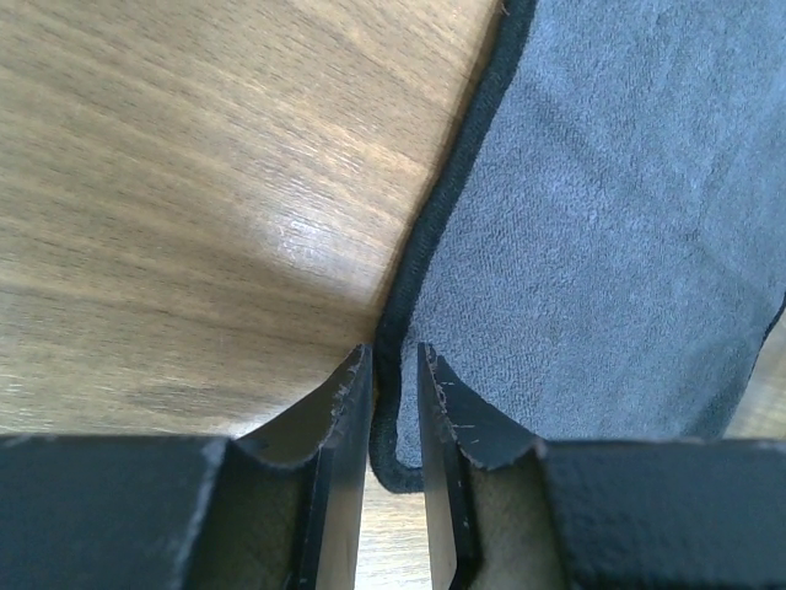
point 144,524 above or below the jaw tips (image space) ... below
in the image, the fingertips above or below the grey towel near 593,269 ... below
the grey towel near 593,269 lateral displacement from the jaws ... 8 centimeters to the right
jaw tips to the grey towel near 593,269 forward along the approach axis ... 5 centimeters
